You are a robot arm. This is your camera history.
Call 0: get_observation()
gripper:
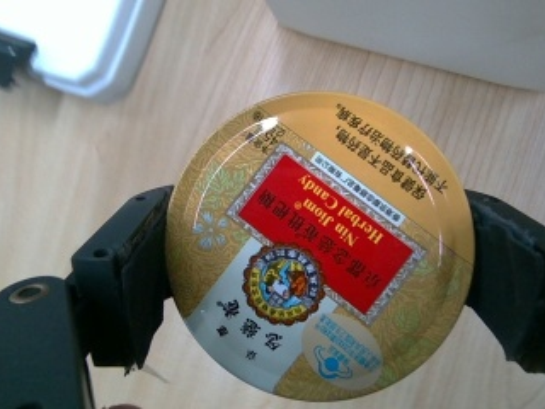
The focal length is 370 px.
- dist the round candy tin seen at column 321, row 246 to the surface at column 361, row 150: 0.9 in
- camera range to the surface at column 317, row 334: 3.3 in
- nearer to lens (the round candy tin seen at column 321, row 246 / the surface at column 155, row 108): the round candy tin seen at column 321, row 246
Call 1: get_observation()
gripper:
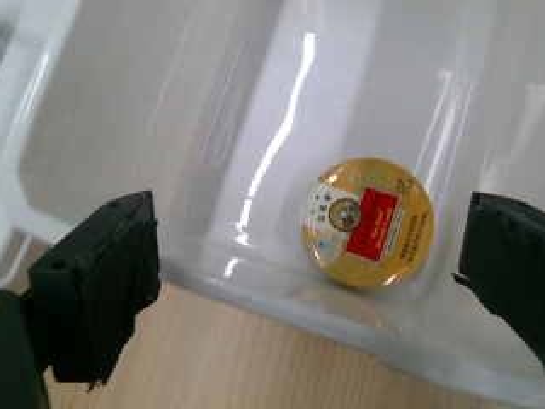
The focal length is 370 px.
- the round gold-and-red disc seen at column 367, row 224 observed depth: 8.2 in
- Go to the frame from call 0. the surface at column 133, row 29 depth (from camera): 9.2 in
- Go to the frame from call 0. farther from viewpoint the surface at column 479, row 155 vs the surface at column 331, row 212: the surface at column 479, row 155
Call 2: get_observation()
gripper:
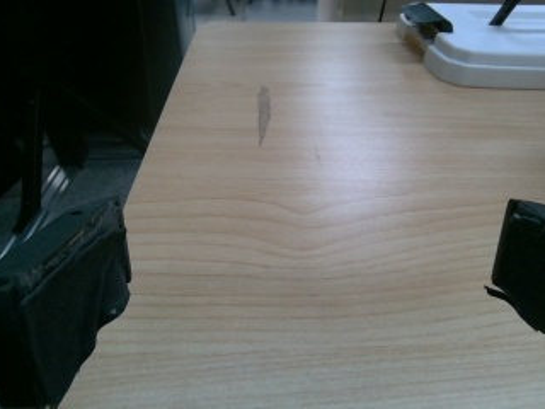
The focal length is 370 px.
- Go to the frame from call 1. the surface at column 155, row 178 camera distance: 9.6 in
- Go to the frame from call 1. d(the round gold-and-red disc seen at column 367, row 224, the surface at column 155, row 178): 5.5 in
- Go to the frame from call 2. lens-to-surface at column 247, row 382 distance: 4.7 in
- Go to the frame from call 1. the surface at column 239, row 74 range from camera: 9.8 in
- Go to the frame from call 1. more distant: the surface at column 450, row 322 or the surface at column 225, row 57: the surface at column 225, row 57
